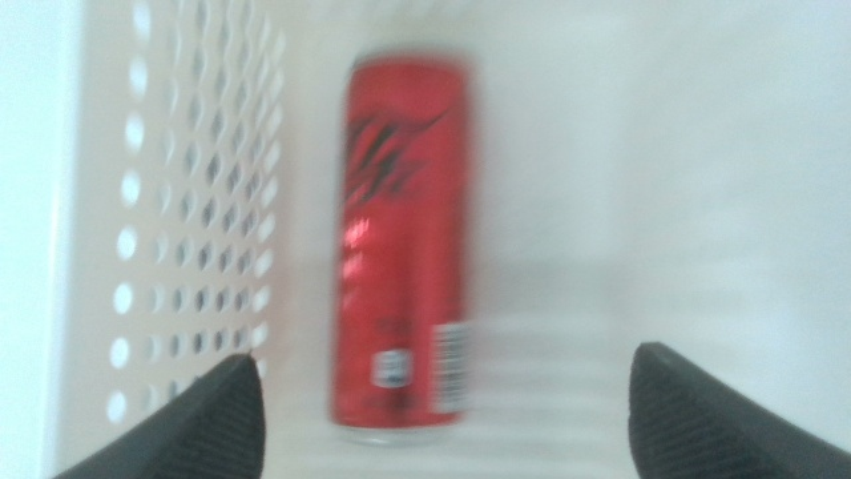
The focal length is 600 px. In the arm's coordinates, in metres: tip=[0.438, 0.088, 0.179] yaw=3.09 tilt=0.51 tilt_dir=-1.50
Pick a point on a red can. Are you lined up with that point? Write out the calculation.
Red can: at (402, 240)
Going straight down, the gripper lands at: (461, 354)
Gap right in the picture ≈ -0.019 m
Gap up in the picture ≈ 0.040 m
Picture right, in the arm's axes = (cos(yaw), sin(yaw)) = (cos(3.09), sin(3.09)) = (-0.999, 0.052)
Picture up, in the arm's axes = (-sin(yaw), cos(yaw)) = (-0.052, -0.999)
Move = gap right * picture right + gap up * picture up = -0.019 * (-0.999, 0.052) + 0.040 * (-0.052, -0.999) = (0.017, -0.041) m
Goal = tip + move = (0.438, 0.088) + (0.017, -0.041) = (0.455, 0.047) m
Length of the move = sqrt(0.017^2 + (-0.041)^2) = 0.044 m
Lined up (within 0.02 m)? 0.044 >= 0.02, so no
